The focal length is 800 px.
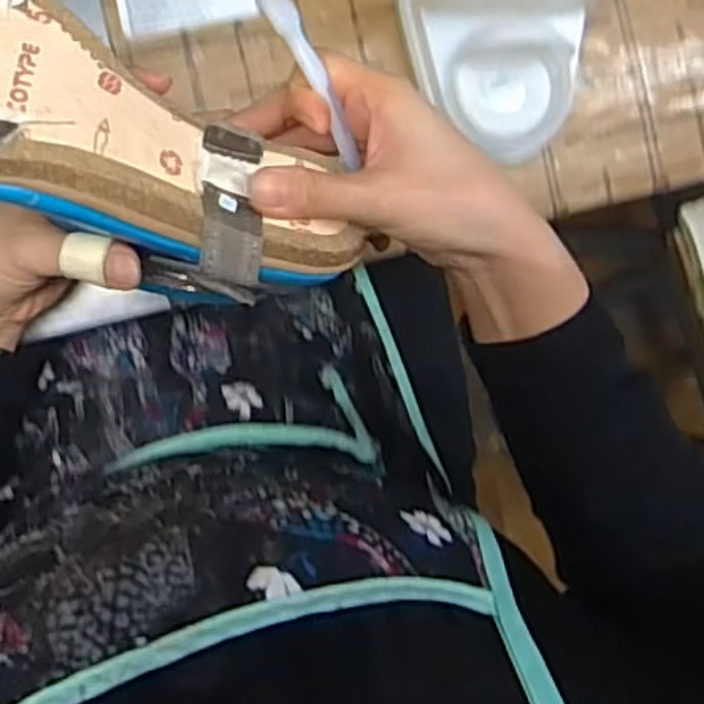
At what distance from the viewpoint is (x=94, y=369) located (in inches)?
18.31

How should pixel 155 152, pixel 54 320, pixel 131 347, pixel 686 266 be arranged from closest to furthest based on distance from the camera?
1. pixel 155 152
2. pixel 54 320
3. pixel 131 347
4. pixel 686 266

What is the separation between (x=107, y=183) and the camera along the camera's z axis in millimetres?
264

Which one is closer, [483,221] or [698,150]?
[483,221]

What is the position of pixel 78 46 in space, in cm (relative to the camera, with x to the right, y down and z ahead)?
(-10.1, -11.3, 26.9)

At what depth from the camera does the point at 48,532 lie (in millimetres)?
298

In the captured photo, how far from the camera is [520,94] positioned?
0.434 meters

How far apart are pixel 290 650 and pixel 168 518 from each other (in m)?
0.072

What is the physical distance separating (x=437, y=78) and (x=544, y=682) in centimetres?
29.1

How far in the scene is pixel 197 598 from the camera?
0.259m

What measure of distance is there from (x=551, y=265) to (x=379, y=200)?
0.077 m

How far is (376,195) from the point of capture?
30.8cm

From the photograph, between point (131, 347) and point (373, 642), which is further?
point (131, 347)

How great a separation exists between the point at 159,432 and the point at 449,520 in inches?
7.51

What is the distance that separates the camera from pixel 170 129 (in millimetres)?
291

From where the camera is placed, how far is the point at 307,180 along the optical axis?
30.5cm

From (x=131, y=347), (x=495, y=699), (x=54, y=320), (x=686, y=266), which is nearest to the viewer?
(x=495, y=699)

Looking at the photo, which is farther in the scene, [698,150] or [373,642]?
[698,150]

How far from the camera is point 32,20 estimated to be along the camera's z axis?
262 mm

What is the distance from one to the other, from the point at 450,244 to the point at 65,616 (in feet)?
0.620

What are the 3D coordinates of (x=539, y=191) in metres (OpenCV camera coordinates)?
(0.107, -0.097, 0.472)

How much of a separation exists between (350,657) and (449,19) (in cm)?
31.3

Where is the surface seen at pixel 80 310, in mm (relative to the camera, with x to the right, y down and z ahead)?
(-149, -24, 420)
